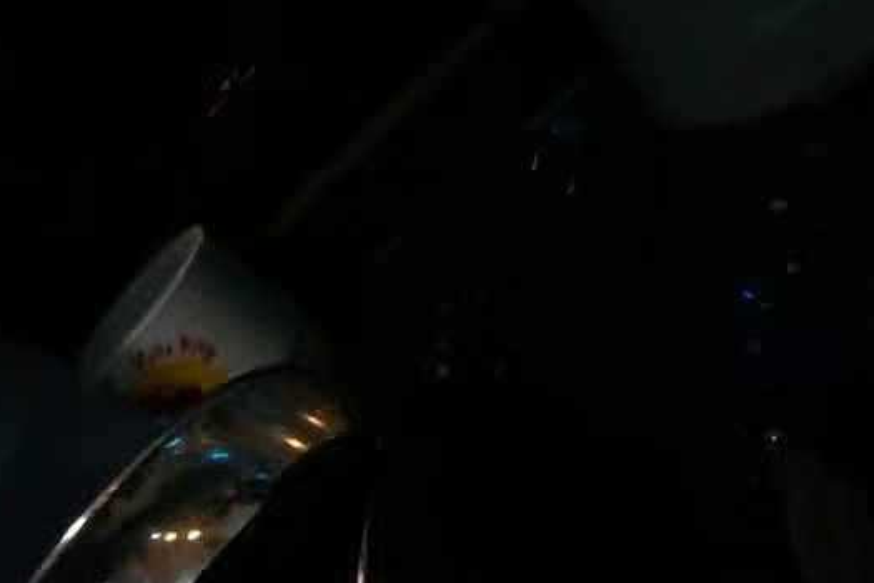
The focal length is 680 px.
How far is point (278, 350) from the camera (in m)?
0.32
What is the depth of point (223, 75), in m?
0.33
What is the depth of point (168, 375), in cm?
30.2
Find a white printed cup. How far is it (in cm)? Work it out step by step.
Pixel: (177, 313)
Opposite edges: (149, 405), (255, 277)
Size in the image = √((255 − 149)² + (405 − 277)²) = 166 px
Real size ≈ 7.6 cm
Distance = focal length × real size / size in the image = 680 × 7.6 / 166 = 31.1 cm
